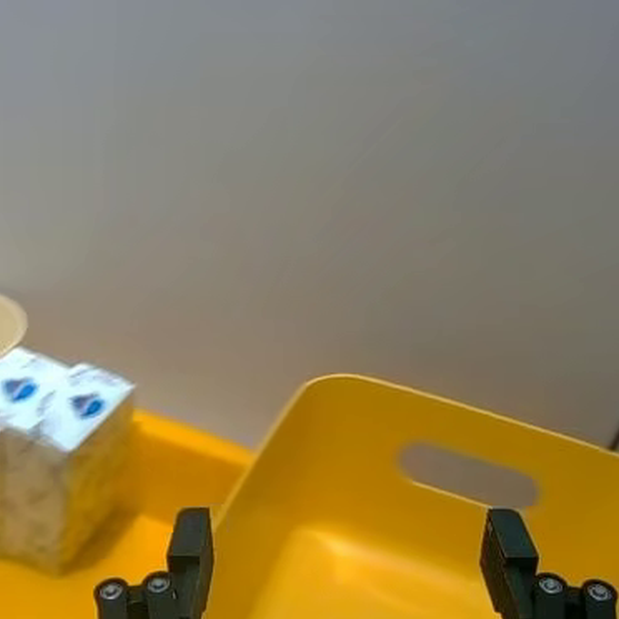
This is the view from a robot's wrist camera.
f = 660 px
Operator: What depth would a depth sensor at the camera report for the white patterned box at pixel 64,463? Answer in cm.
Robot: 30.3
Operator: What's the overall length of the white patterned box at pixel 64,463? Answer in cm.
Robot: 11.1
